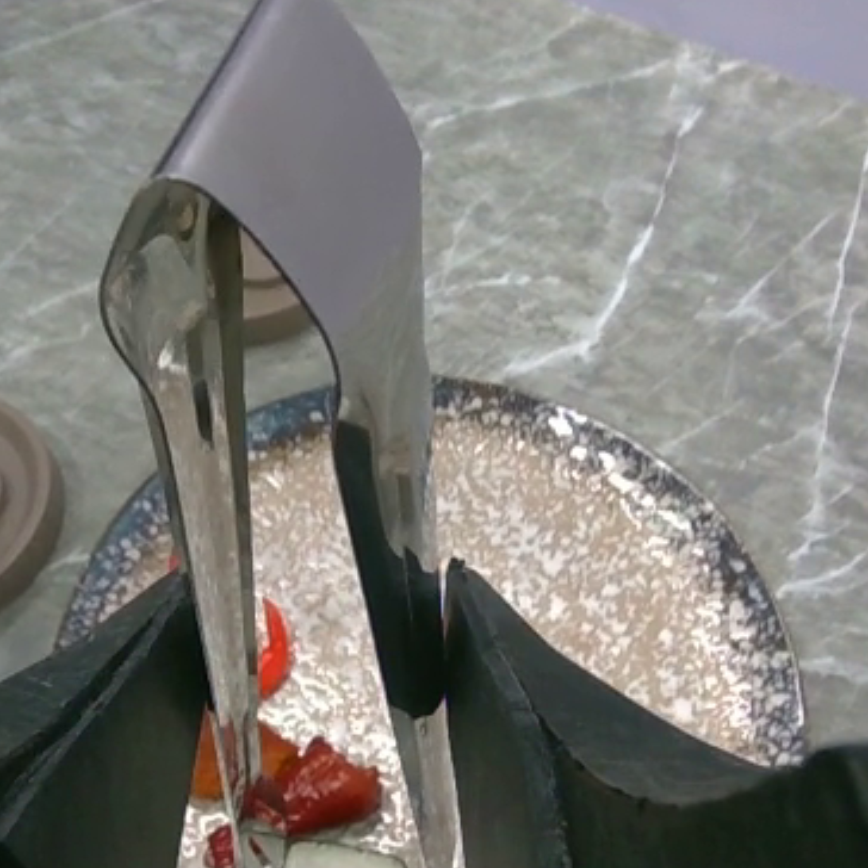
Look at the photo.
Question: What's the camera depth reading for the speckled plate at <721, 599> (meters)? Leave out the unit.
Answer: 0.362

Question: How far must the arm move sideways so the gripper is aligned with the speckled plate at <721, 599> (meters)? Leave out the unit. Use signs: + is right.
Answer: 0.146

